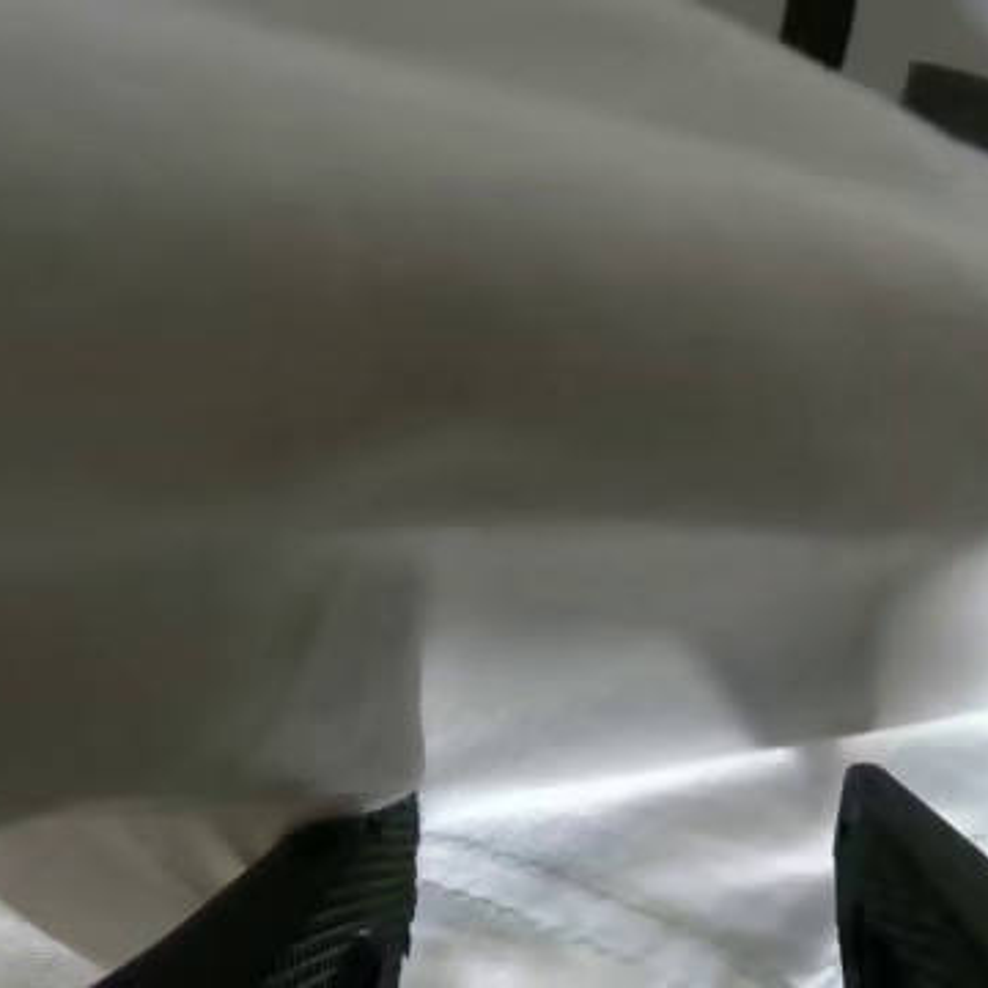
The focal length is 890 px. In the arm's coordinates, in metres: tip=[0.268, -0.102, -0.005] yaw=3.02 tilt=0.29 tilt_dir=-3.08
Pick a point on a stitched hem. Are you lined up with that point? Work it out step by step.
Stitched hem: pixel (602, 893)
Spot straight below the gripper: (579, 754)
Offset right in the image ≈ 0.003 m
Offset up in the image ≈ -0.021 m
Image right, in the arm's axes = (cos(yaw), sin(yaw)) = (cos(3.02), sin(3.02)) = (-0.993, 0.121)
Image up, in the arm's axes = (-sin(yaw), cos(yaw)) = (-0.121, -0.993)
Move = offset right × image right + offset up × image up = 0.003 × (-0.993, 0.121) + (-0.021) × (-0.121, -0.993) = (0.000, 0.021) m
New position = tip + move = (0.268, -0.102) + (0.000, 0.021) = (0.268, -0.081) m
Distance to move = √(0.000² + 0.021²) = 0.021 m
Lined up (within 0.02 m)? 0.021 ≥ 0.02, so no
